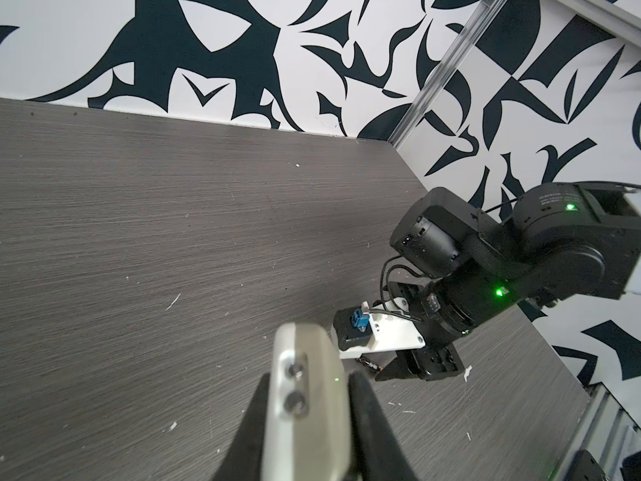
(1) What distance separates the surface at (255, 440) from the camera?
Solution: Around 0.065 m.
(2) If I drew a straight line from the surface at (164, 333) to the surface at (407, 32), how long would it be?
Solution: It comes to 0.737 m.
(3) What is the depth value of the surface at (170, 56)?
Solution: It's 0.463 m away.
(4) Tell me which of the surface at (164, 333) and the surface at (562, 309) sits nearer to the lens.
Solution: That's the surface at (164, 333).
